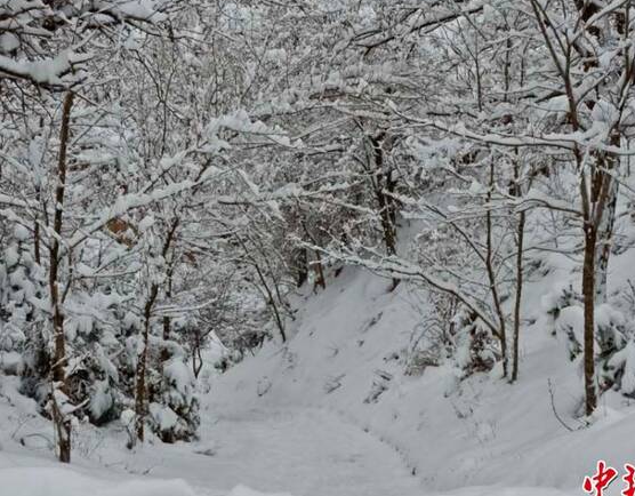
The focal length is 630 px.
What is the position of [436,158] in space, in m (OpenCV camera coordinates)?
(0.90, -0.68, 4.78)

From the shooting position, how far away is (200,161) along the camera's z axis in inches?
291

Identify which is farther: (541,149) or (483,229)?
(483,229)

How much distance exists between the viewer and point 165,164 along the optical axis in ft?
17.2

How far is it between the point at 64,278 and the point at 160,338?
2836 mm

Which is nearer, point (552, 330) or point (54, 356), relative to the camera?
point (54, 356)

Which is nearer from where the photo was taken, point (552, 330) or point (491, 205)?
point (491, 205)

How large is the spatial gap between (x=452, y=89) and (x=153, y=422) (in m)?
6.25

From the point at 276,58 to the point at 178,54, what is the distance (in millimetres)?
1212

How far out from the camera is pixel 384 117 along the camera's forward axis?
6.18 meters

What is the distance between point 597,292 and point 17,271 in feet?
20.6

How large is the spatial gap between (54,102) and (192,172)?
6.92 feet

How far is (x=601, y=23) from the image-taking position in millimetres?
6028

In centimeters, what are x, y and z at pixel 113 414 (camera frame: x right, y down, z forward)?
(-275, 224, 839)

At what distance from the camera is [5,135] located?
5.88 meters

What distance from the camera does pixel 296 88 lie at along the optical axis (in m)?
7.33

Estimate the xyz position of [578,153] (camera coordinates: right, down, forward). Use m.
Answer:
(1.81, -0.65, 4.40)

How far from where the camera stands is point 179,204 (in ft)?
24.5

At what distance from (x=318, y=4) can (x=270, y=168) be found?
314 centimetres

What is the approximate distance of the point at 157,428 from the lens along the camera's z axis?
9.28 meters

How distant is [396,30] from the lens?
7.30 m

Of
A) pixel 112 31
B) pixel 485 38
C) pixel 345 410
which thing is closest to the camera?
pixel 112 31

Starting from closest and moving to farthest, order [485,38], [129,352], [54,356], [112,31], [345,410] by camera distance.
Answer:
[112,31] → [54,356] → [485,38] → [129,352] → [345,410]
